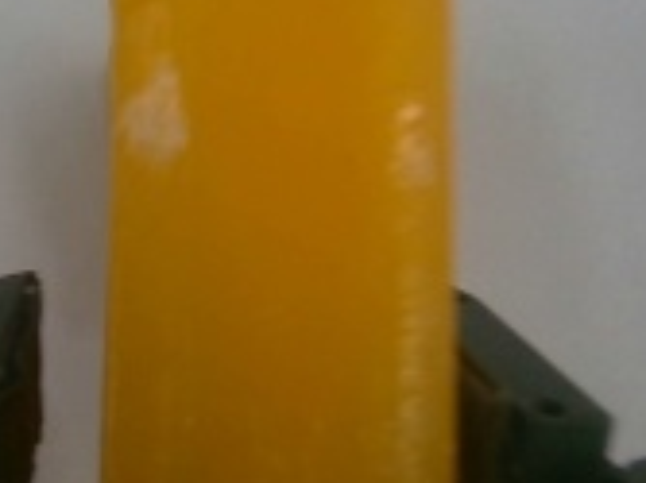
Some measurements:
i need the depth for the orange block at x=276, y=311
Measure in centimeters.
6.5
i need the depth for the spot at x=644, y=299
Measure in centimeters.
14.4
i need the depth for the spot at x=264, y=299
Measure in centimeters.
6.5
